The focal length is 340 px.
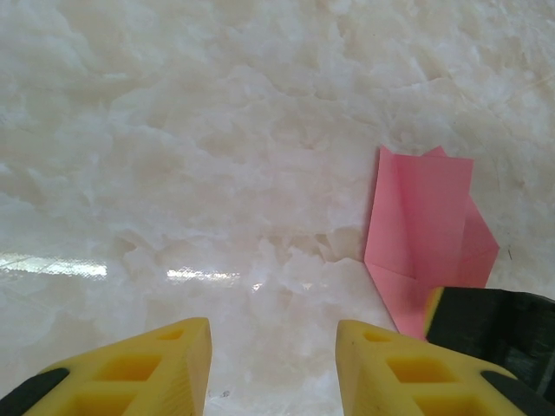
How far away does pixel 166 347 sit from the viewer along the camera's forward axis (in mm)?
73

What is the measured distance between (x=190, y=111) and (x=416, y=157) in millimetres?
186

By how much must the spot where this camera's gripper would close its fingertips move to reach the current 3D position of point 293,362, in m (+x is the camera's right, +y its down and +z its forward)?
(0.014, 0.068, 0.135)

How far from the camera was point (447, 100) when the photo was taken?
1.039ft

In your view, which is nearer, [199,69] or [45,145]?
[45,145]

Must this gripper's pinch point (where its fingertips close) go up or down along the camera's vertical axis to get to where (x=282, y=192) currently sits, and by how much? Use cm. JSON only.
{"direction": "up", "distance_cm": 4.7}

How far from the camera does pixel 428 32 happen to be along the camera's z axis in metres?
0.322

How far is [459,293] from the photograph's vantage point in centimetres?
19.6

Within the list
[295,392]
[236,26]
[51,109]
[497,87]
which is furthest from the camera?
[497,87]

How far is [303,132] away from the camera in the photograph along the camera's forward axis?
0.257 meters

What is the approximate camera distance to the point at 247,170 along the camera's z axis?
23.7 cm

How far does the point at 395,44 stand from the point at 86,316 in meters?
0.321

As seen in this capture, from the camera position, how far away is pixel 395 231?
27.4 centimetres

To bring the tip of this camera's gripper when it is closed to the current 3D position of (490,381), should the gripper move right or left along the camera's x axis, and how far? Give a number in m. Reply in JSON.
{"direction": "right", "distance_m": 0.038}

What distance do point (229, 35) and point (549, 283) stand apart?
0.371 metres

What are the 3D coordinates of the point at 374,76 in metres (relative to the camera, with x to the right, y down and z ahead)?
(0.087, -0.114, 0.289)

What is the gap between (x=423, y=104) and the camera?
305mm

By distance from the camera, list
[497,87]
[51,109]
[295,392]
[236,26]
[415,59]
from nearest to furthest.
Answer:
[51,109], [295,392], [236,26], [415,59], [497,87]

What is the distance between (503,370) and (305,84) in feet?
0.782

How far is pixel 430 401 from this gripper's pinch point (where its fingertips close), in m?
0.045

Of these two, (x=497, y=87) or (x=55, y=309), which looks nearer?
(x=55, y=309)

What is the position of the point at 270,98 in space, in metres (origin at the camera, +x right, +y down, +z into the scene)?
(-0.001, -0.083, 0.251)

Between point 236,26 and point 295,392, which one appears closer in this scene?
point 295,392

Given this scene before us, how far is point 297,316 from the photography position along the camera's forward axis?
23.4 centimetres

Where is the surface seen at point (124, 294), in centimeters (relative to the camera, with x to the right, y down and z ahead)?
(-8.7, 4.9, 20.0)

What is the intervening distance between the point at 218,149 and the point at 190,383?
17.8 cm

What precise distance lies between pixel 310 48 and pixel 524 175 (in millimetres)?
253
